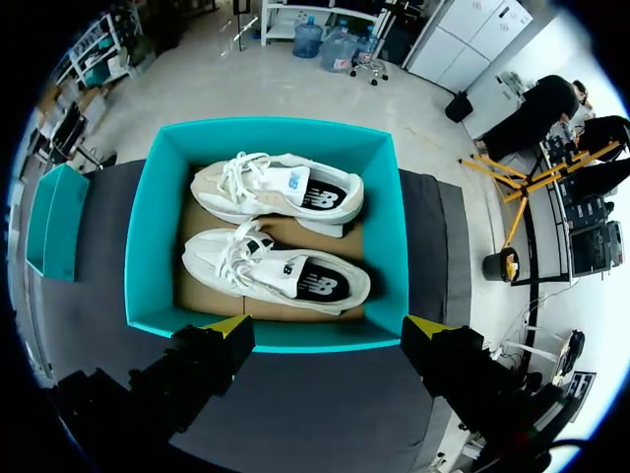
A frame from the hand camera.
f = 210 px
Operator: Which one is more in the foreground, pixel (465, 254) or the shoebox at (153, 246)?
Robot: The shoebox at (153, 246) is closest.
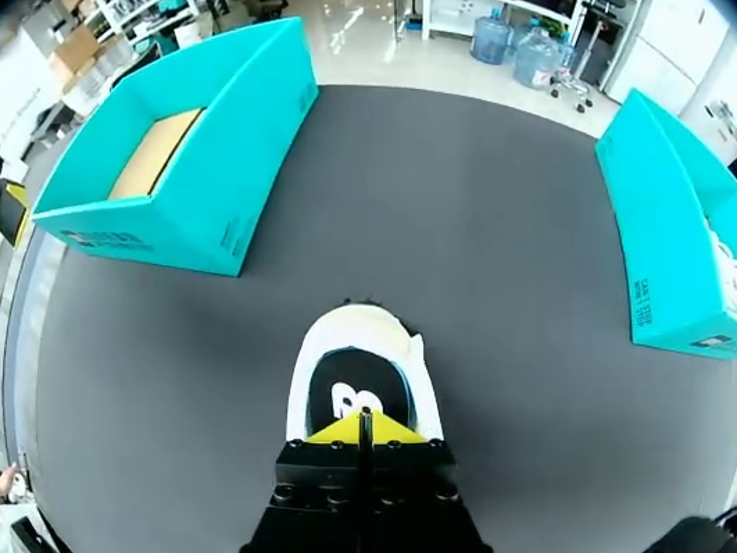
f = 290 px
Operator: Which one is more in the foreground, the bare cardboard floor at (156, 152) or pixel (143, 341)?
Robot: Pixel (143, 341) is closest.
